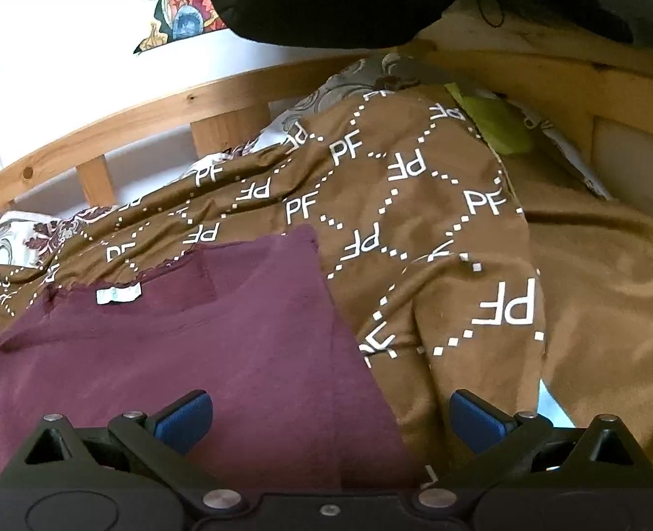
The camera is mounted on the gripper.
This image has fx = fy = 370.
(1) Estimate the camera's range to the spot at (x=104, y=287). Report lengths in mm.
Solution: about 303 mm
(2) Can you tell me which is farther away, the spot at (x=312, y=12) or the spot at (x=515, y=242)?
Solution: the spot at (x=312, y=12)
(3) Can you tell how far the spot at (x=412, y=266) is from the camera, in mm?
Solution: about 217 mm
(4) Depth estimate for the spot at (x=622, y=401), please. Report lengths in mm.
Solution: about 118 mm
(5) Which one is more distant from the lens: the spot at (x=350, y=226) or the spot at (x=556, y=324)?
Solution: the spot at (x=350, y=226)
(6) Not the pixel distance, the real one: how far is the spot at (x=412, y=266) from the spot at (x=350, y=226), in mm?
Solution: about 93 mm
